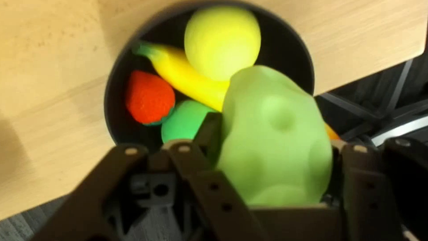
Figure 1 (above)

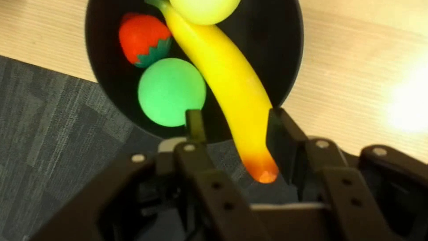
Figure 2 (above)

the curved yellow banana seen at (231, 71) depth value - 249 millimetres
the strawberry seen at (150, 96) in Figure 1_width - 46 millimetres
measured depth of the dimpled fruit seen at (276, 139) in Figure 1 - 134 millimetres
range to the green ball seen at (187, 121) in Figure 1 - 297 millimetres
